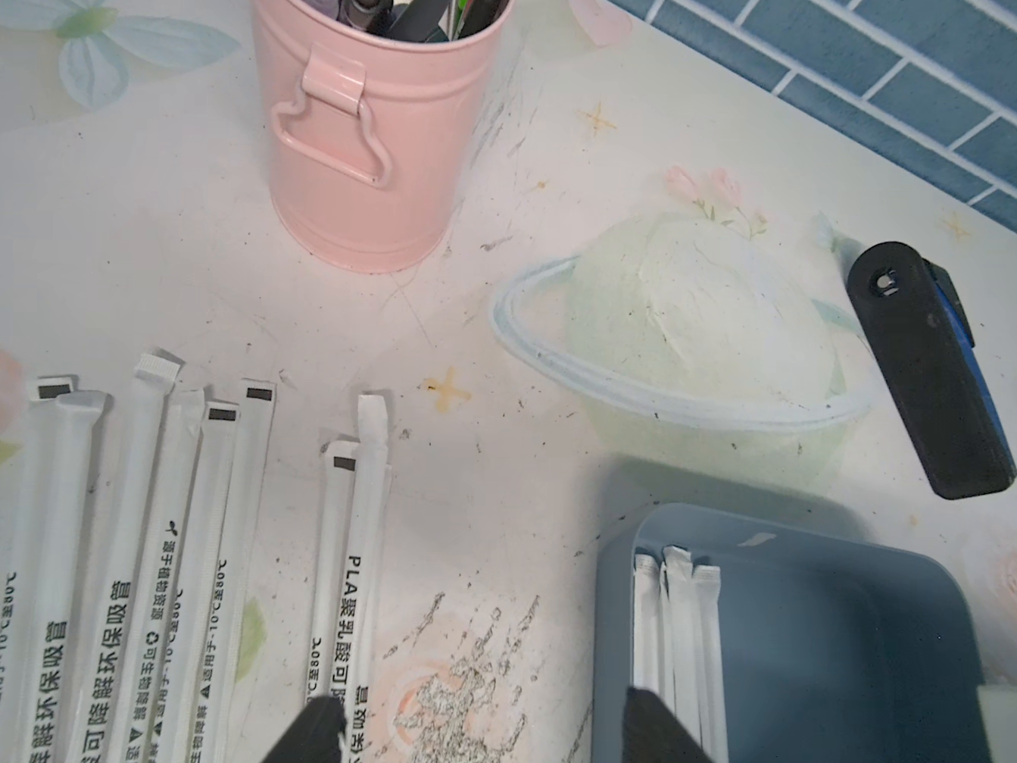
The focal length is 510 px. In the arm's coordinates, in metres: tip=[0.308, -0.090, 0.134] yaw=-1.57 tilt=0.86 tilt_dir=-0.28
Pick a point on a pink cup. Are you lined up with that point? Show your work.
Pink cup: pixel (373, 105)
Going straight down, the gripper lands at: (385, 651)
Gap right in the image ≈ -0.028 m
Gap up in the image ≈ 0.165 m
Image right, in the arm's axes = (cos(yaw), sin(yaw)) = (cos(-1.57), sin(-1.57)) = (0.001, -1.000)
Image up, in the arm's axes = (-sin(yaw), cos(yaw)) = (1.000, 0.001)
Move = gap right × image right + gap up × image up = -0.028 × (0.001, -1.000) + 0.165 × (1.000, 0.001) = (0.165, 0.028) m
Goal = tip + move = (0.308, -0.090) + (0.165, 0.028) = (0.473, -0.062) m
Length of the move = √(0.165² + 0.028²) = 0.167 m
Lined up (within 0.02 m)? 0.167 ≥ 0.02, so no
